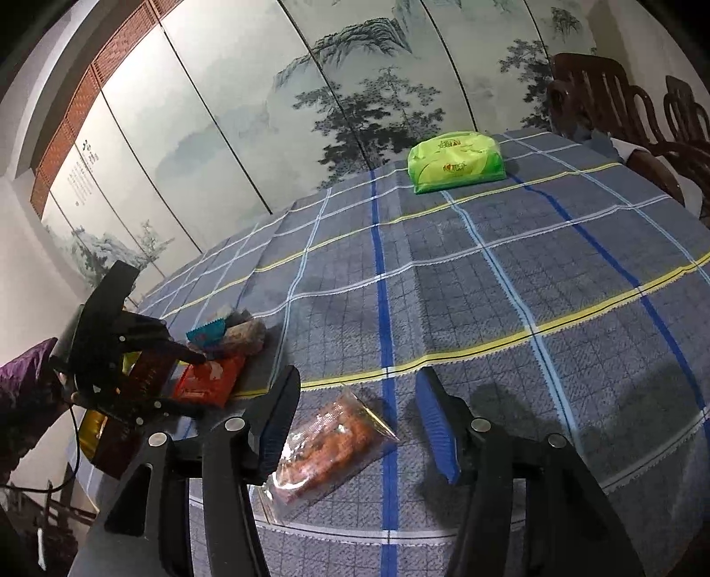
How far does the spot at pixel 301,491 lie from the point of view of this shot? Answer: 131 mm
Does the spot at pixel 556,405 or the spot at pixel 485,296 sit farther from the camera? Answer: the spot at pixel 485,296
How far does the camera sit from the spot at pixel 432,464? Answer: 125 mm
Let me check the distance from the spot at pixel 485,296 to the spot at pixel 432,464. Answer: 127 mm
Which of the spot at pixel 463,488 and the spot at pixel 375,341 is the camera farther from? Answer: the spot at pixel 375,341
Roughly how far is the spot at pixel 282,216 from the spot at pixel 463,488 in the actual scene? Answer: 604 mm
